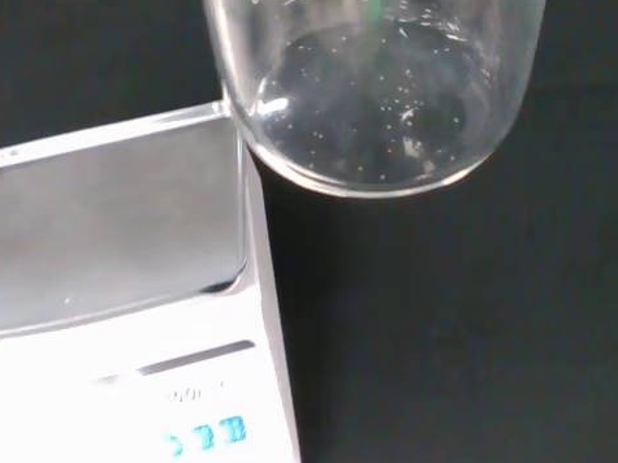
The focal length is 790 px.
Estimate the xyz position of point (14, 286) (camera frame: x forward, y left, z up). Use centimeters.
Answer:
(46.2, 16.6, -3.1)

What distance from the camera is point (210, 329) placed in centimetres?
43.1

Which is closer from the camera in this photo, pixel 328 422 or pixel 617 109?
pixel 328 422

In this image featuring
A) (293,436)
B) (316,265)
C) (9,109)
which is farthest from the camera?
(9,109)

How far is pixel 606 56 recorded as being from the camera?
58.7 cm

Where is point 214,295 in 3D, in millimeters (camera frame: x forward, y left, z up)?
(439, 52, -35)

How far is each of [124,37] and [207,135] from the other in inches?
11.75

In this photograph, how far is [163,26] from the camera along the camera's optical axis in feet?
2.50

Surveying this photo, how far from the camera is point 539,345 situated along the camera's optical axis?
43.9 centimetres

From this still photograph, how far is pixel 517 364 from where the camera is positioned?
0.43 meters

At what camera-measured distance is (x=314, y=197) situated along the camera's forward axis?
1.829ft

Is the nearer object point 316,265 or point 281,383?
point 281,383

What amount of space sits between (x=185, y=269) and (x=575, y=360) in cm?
21.8

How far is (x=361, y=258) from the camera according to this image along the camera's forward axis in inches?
20.13

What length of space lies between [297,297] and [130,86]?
30.6cm

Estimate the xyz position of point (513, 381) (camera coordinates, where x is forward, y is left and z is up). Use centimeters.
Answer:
(42.8, -11.0, -8.1)

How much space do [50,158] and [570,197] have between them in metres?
0.34

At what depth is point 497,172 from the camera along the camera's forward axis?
1.751 ft

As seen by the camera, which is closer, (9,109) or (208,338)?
(208,338)

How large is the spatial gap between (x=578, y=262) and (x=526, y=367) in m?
0.08

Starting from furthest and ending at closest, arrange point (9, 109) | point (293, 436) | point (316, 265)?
point (9, 109)
point (316, 265)
point (293, 436)

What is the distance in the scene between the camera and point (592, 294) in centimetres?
45.2

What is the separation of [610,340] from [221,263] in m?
0.22
